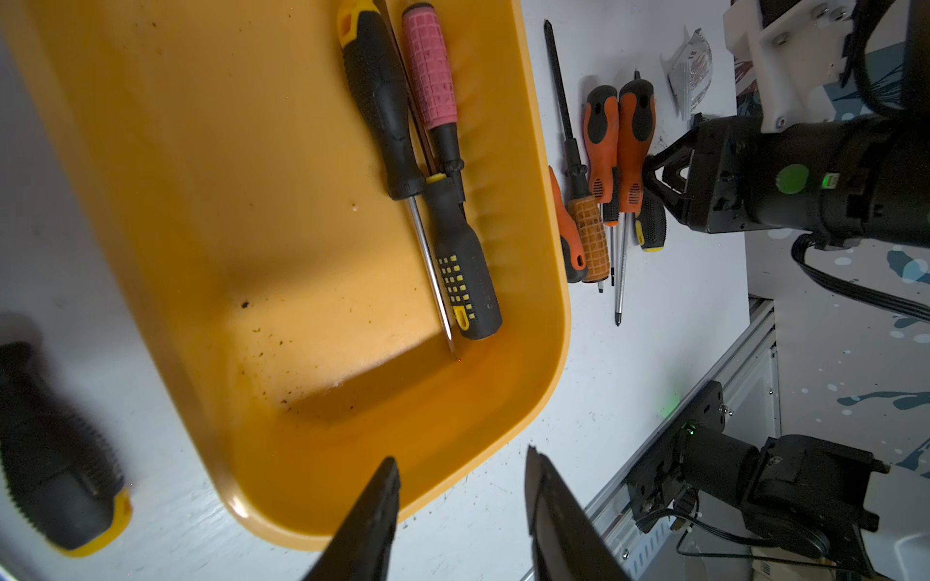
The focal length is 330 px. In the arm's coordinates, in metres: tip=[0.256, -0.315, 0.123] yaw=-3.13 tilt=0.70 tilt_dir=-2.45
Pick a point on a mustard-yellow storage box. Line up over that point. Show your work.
Mustard-yellow storage box: pixel (251, 200)
Going straight down, the gripper lands at: (360, 373)
Offset right in the image: about -0.049 m
Offset up in the image: about 0.084 m
Image right, in the arm's axes = (cos(yaw), sin(yaw)) = (cos(-3.13), sin(-3.13)) = (-1.000, -0.012)
Image up, in the arm's axes = (-sin(yaw), cos(yaw)) = (0.012, -1.000)
Move = offset right * image right + offset up * image up = -0.049 * (-1.000, -0.012) + 0.084 * (0.012, -1.000) = (0.050, -0.083) m
Target = tip + move = (0.256, -0.315) + (0.050, -0.083) = (0.306, -0.398) m
Distance to move = sqrt(0.050^2 + (-0.083)^2) = 0.097 m
Already lined up (within 0.02 m)? 0.097 >= 0.02, so no
